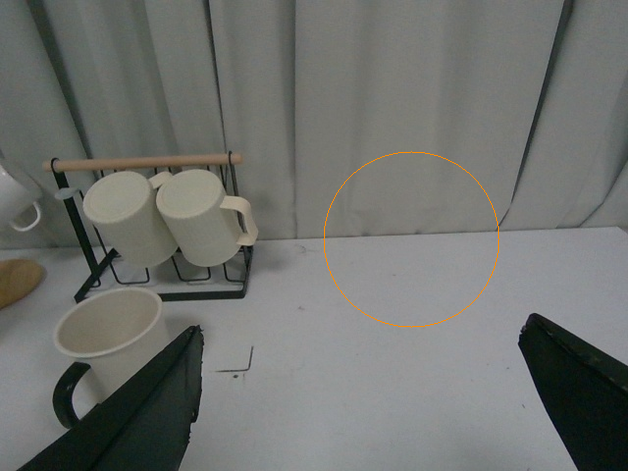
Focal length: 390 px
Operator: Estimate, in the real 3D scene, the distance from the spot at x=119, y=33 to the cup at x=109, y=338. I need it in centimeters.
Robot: It's about 35.0 centimetres.
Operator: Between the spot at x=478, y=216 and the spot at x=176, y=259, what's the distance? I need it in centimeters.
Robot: They're about 47.0 centimetres apart.
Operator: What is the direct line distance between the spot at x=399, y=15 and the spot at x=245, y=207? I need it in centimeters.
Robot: Approximately 28.8 centimetres.
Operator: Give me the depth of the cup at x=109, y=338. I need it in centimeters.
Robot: Roughly 40.2 centimetres.
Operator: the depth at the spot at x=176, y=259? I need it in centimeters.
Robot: About 55.5 centimetres.
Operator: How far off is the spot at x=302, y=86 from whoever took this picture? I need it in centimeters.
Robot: Roughly 48.9 centimetres from the viewpoint.
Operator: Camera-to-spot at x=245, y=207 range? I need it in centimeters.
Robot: About 43.3 centimetres from the camera.
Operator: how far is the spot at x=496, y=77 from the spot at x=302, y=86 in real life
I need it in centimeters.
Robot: About 24.7 centimetres, straight-line.
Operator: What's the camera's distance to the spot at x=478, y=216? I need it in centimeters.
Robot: 62.9 centimetres.
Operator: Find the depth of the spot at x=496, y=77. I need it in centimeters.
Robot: I'd estimate 49.2 centimetres.
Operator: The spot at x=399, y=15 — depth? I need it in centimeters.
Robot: Approximately 45.4 centimetres.
